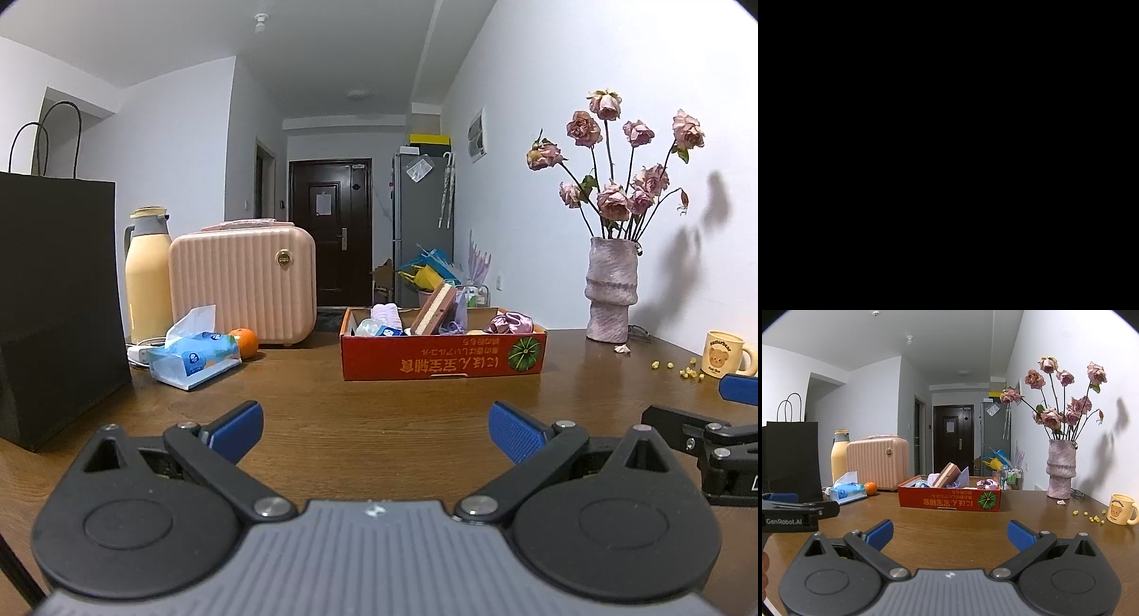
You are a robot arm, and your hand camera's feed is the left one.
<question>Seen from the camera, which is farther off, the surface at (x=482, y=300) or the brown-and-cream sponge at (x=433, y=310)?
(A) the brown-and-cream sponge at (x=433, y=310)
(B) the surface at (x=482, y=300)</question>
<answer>B</answer>
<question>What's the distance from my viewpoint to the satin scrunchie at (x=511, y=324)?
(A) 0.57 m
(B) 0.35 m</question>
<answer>A</answer>
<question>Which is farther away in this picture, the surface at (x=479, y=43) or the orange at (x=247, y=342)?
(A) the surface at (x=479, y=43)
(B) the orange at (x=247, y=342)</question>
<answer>A</answer>
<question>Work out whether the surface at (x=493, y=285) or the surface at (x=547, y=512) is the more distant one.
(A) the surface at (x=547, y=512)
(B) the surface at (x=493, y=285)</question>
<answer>B</answer>
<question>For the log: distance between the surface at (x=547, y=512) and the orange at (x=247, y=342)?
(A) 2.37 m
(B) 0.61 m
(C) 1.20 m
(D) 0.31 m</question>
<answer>B</answer>
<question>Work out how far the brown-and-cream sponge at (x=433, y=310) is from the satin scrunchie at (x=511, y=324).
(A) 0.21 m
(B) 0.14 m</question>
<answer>B</answer>
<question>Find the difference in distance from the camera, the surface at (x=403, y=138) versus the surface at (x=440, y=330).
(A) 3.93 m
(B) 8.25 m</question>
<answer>A</answer>
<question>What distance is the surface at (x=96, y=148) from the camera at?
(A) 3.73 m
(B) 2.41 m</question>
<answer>B</answer>
